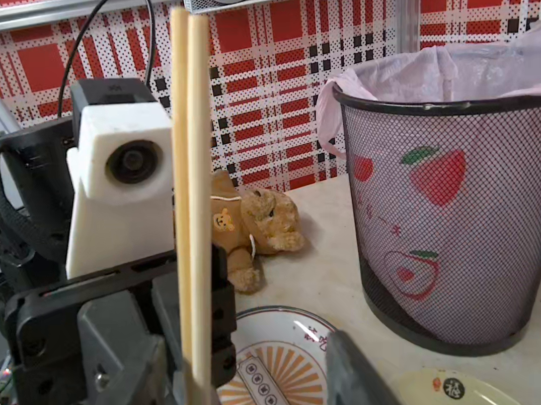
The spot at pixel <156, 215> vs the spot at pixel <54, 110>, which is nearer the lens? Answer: the spot at pixel <156, 215>
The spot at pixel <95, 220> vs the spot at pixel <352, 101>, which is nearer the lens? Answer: the spot at pixel <95, 220>
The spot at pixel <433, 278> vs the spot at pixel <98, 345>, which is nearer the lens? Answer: the spot at pixel <98, 345>
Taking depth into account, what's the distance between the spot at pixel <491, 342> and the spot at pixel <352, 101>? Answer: 28.9cm
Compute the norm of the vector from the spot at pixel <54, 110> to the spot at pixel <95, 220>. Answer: 59.0cm
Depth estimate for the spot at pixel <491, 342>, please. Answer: 40.0cm
